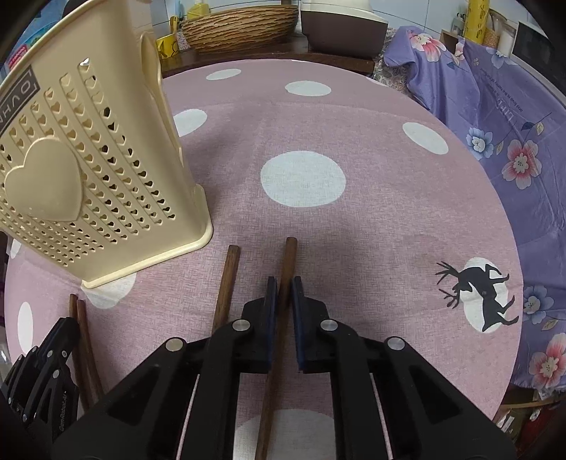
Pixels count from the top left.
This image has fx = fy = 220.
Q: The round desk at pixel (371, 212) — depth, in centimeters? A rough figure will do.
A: 16 cm
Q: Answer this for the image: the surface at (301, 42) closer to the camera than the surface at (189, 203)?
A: no
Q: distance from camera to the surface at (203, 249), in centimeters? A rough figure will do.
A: 14 cm
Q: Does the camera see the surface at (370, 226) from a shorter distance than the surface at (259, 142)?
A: yes
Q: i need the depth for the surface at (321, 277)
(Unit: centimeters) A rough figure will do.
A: 13 cm
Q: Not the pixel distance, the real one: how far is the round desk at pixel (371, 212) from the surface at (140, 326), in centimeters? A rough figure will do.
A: 19 cm
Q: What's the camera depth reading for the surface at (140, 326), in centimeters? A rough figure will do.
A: 11 cm
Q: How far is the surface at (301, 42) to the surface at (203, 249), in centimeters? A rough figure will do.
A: 71 cm
